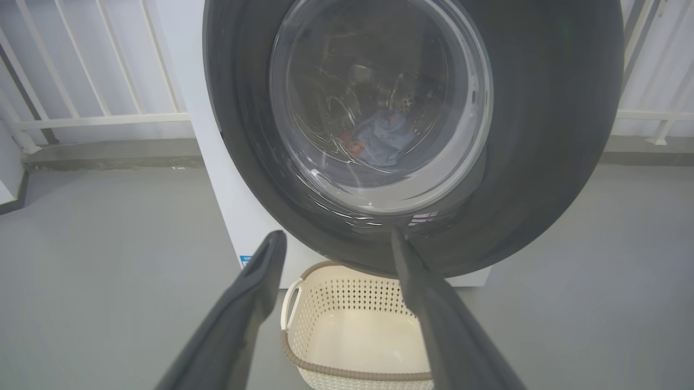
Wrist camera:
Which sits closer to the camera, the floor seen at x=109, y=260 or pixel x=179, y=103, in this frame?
floor seen at x=109, y=260
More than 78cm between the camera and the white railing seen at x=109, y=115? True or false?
True
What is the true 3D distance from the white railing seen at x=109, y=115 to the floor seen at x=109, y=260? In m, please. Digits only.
0.669
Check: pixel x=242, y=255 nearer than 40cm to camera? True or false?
False
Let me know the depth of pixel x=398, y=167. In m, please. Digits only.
0.480
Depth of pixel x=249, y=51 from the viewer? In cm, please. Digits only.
36.6
